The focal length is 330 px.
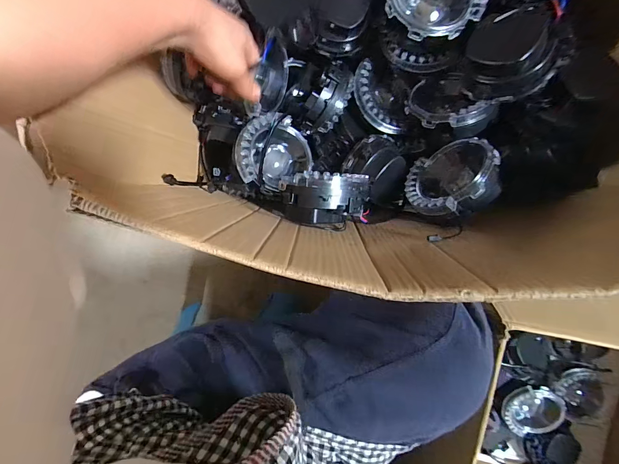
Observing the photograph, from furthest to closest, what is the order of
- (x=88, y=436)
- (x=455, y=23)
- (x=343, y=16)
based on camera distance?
1. (x=343, y=16)
2. (x=455, y=23)
3. (x=88, y=436)

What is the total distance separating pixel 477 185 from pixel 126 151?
388 mm

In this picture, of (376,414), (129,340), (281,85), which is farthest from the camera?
(129,340)

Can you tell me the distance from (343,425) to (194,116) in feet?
1.568

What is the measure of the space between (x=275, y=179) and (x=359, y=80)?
186mm

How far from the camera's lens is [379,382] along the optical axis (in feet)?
0.962

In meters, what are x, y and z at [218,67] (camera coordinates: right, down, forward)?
(-0.089, -0.161, 0.327)

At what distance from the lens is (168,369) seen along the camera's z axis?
35.9 cm

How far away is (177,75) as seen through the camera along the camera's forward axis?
419 mm

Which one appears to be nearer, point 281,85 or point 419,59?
point 419,59

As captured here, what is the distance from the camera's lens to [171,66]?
1.341 feet

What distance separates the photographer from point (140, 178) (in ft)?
1.129

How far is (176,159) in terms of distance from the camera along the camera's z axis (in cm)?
44.7

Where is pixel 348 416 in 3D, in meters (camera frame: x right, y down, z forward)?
(0.034, 0.165, 0.298)

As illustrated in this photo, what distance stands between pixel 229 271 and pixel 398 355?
1.745 ft

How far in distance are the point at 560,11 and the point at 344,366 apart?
434 mm

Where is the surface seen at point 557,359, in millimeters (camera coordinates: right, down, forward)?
(534, 274, 721)

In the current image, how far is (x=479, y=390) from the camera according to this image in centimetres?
30.5

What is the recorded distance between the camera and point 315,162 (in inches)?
20.32

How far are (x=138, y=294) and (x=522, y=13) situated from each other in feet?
2.843

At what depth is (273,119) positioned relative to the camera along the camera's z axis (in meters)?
0.472

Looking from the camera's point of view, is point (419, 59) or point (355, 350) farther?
point (419, 59)

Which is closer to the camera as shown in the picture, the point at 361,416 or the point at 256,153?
the point at 361,416
